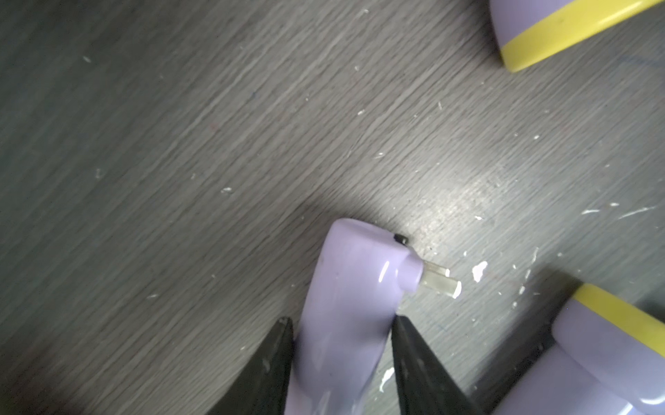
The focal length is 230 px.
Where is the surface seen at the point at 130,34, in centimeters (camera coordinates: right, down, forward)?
(-8.1, -6.0, 9.0)

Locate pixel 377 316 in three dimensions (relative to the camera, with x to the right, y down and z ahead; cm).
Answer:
(1.2, 3.6, 7.6)

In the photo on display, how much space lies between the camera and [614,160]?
0.114m

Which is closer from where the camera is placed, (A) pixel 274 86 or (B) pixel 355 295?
(B) pixel 355 295

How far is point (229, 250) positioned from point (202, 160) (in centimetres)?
4.0

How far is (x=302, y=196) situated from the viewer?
106 mm

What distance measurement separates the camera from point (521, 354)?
0.426 feet

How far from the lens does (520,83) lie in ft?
0.343

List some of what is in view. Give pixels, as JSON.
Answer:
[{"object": "plug", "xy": [439, 280]}]

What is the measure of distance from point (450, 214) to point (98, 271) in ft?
0.537

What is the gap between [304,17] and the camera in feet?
0.307

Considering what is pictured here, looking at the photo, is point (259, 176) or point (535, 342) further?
point (535, 342)

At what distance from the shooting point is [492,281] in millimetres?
120

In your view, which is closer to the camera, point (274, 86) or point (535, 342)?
point (274, 86)

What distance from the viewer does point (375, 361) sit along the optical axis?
79mm

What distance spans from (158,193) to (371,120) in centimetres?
9.8

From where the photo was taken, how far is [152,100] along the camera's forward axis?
94mm

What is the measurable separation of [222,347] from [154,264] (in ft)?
0.163
